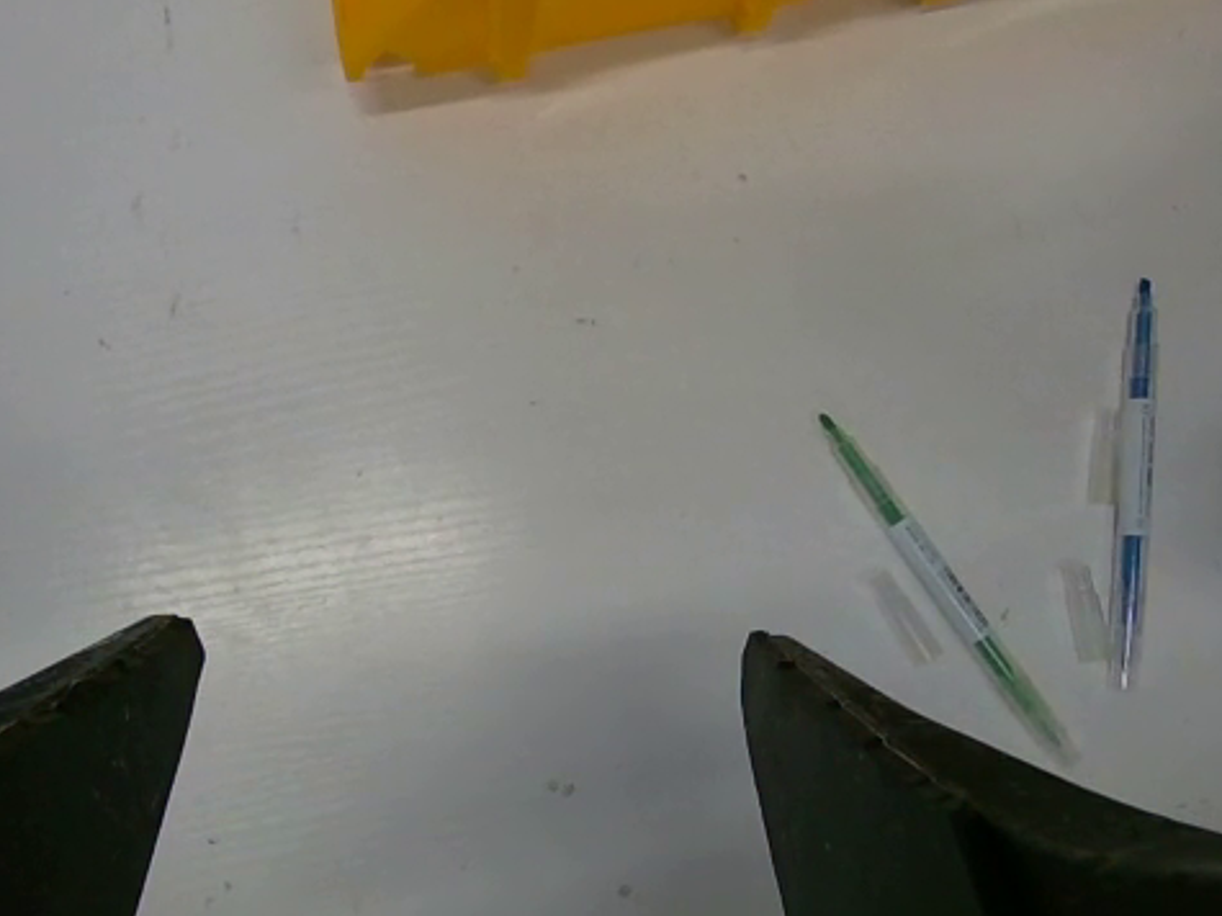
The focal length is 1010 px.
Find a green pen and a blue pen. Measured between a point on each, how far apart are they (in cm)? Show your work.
Green pen: at (911, 544), depth ≈ 34.6 cm
Blue pen: at (1135, 423), depth ≈ 35.3 cm
Gap across the image ≈ 9.3 cm
Depth gap = 35.3 − 34.6 = 0.7 cm
Total distance = √(gap across the image² + depth gap²) = √(9.3² + 0.7²) = 9.3 cm
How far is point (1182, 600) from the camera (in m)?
0.350
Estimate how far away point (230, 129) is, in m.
0.356
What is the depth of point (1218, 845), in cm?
7.1
